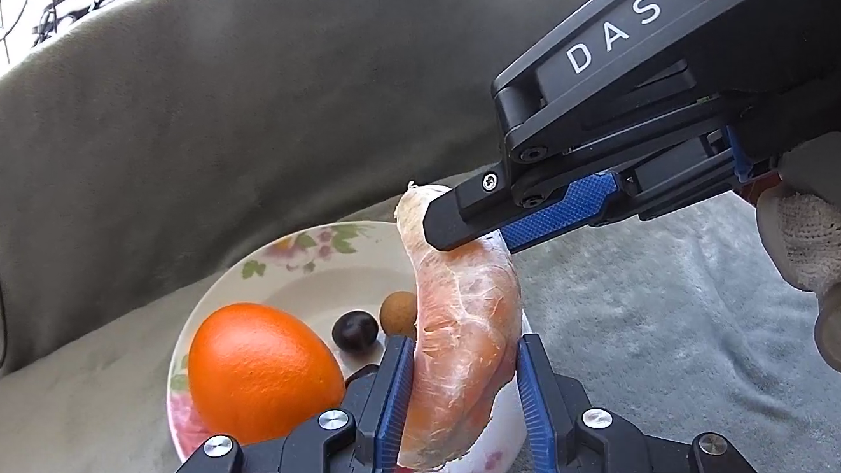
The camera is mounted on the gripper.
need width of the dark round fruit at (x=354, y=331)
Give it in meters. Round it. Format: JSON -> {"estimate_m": 0.02}
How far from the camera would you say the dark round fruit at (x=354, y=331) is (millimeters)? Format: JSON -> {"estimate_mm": 185}
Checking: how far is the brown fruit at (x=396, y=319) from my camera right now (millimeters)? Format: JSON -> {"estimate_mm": 191}
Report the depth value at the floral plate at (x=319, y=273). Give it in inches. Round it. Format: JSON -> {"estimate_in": 9}
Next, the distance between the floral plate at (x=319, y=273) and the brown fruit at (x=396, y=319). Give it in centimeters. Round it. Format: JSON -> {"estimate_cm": 6}
